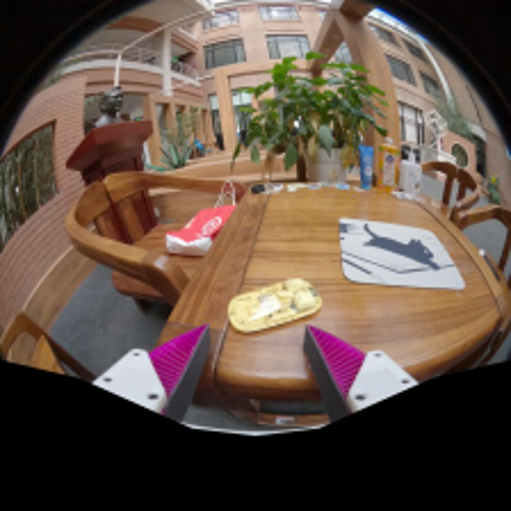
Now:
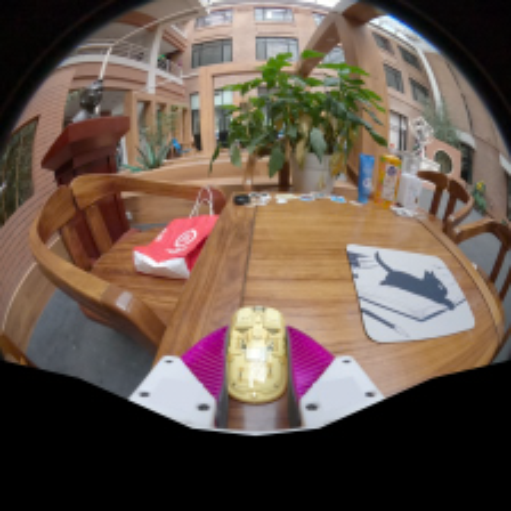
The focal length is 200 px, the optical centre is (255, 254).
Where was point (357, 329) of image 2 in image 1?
[336, 272]
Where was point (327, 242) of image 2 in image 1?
[324, 217]
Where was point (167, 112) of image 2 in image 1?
[187, 114]
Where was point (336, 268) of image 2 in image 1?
[327, 233]
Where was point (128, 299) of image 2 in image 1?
[165, 261]
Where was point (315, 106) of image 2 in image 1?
[323, 104]
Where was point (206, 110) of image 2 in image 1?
[225, 110]
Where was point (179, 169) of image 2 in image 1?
[203, 168]
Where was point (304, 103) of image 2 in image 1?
[312, 102]
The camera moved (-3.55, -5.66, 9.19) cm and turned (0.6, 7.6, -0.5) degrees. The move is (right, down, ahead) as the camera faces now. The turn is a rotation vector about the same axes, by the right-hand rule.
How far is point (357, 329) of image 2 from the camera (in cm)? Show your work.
Same point in image 1: (336, 272)
Lens distortion: too large to triangulate
Depth ≈ 19.6 cm
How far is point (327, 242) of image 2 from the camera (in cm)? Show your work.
Same point in image 1: (324, 217)
Lens distortion: small
Without the rotation = (324, 217) rotated by (-0.6, -7.6, 0.5) degrees = (296, 221)
Parallax in x = 296 − 327 = -31 px
Pixels from centre = 296 − 255 = 41 px
Depth = (focal length × move right − pixels from centre × move ahead) / parallax = (200 × (-3.55) − 41 × 9.19) / (-31) = (-710 − 376.79) / (-31) = -1086.79 / (-31) = 35.1 cm
